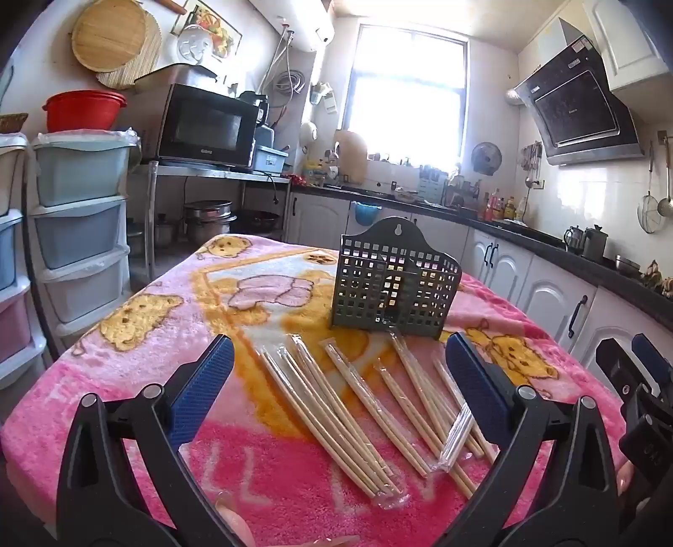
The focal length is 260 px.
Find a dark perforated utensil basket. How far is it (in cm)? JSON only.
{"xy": [393, 280], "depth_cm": 35.2}
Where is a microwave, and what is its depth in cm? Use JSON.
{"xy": [181, 122], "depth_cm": 63.4}
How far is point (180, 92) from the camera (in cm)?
57.8
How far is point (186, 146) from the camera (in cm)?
68.8
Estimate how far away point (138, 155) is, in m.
0.562
